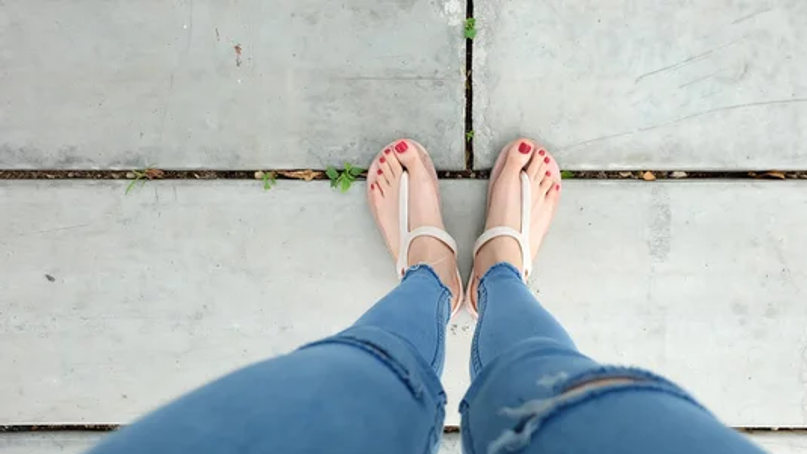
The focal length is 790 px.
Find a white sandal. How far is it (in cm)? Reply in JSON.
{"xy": [506, 230], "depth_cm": 104.9}
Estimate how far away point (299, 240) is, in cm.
107.5
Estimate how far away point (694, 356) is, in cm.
109.4
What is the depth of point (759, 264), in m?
1.070
